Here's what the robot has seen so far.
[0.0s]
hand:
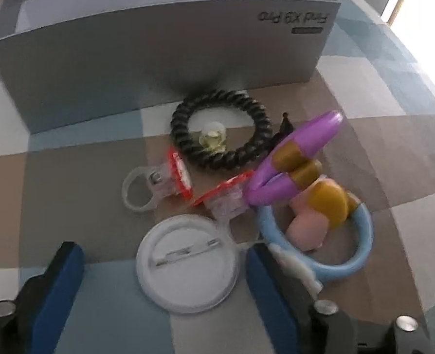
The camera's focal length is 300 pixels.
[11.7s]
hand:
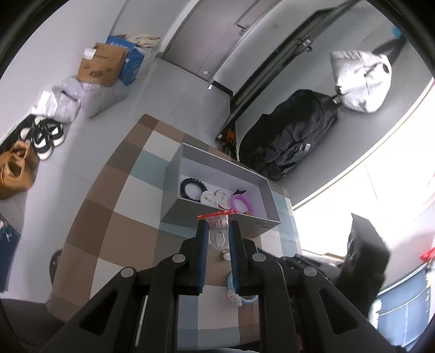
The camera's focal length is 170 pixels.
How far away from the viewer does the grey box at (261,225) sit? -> Approx. 25.8 cm.
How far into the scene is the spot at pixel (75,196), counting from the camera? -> Approx. 48.4 cm.
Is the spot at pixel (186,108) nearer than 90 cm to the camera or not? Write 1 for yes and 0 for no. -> 0
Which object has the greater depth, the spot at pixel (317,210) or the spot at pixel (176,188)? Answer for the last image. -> The spot at pixel (317,210).
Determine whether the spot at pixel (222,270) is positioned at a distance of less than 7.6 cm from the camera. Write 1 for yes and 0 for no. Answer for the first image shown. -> 0
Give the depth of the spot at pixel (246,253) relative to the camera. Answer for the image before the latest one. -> Approx. 12.8 cm.
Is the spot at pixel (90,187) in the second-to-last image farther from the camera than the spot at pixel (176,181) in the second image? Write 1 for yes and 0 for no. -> 0
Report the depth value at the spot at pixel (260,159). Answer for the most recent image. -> Approx. 63.0 cm.
